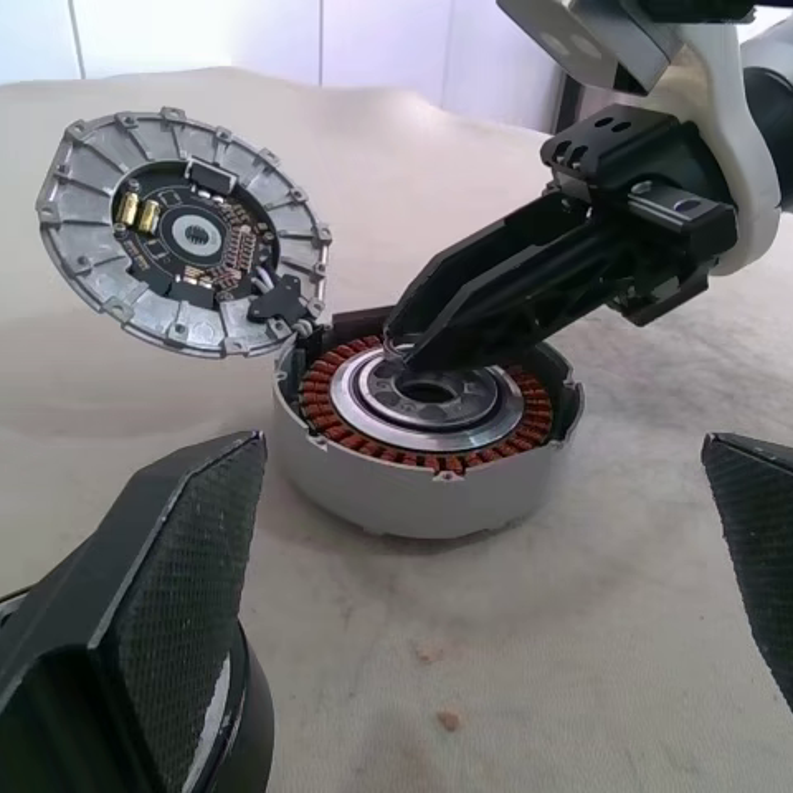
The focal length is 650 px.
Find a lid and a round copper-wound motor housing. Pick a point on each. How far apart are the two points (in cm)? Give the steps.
Lid: pixel (175, 227), depth ≈ 17.6 cm
Round copper-wound motor housing: pixel (392, 488), depth ≈ 15.7 cm
Offset in the image plane ≈ 9.1 cm
Depth offset = 17.6 - 15.7 = 1.9 cm
Total distance = √(offset in the image plane² + depth offset²) = √(9.1² + 1.9²) = 9.3 cm
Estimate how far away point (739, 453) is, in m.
0.092
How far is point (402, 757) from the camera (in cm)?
12.7
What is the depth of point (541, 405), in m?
0.187
